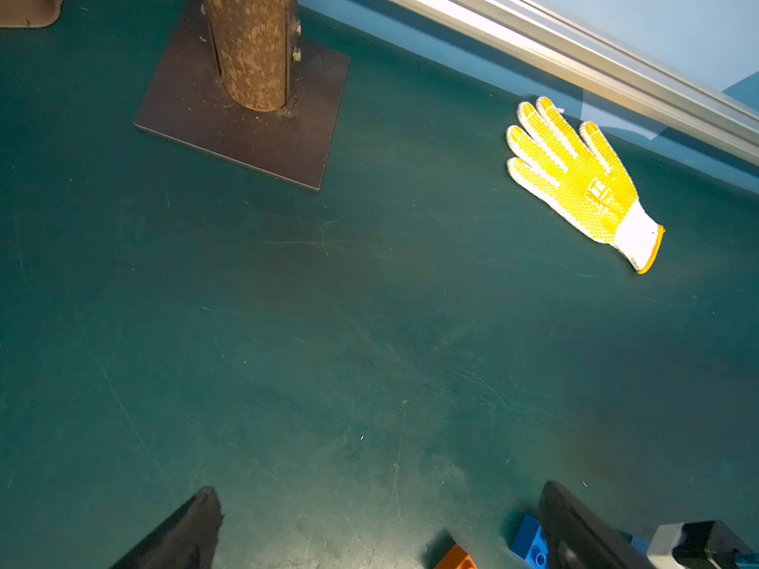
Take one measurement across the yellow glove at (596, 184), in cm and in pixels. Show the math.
Physical span: about 20.3 cm
Edges: (524, 129), (662, 235)
Span in the image = sqrt((662 - 524)^2 + (235 - 129)^2) = 174 px
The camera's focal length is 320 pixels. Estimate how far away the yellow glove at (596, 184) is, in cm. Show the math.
Distance = focal length * physical span / span in the image = 320 * 20.3 / 174 = 37.3 cm
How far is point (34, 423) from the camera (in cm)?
19.6
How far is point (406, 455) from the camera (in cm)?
25.7
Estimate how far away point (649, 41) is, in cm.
32.7
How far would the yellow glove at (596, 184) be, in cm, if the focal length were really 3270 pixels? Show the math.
Distance = focal length * physical span / span in the image = 3270 * 20.3 / 174 = 381.5 cm
